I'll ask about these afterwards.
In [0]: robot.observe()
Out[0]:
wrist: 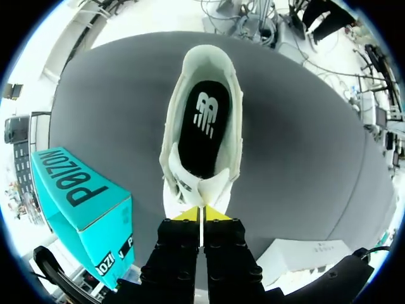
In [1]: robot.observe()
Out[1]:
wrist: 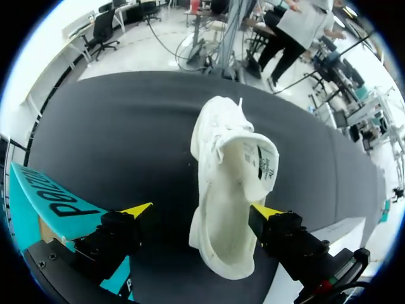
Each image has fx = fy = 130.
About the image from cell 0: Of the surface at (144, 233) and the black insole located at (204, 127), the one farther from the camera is the surface at (144, 233).
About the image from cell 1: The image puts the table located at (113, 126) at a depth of 0.25 meters.
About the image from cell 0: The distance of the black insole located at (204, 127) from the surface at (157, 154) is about 0.11 meters.
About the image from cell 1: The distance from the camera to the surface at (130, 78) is 0.29 meters.
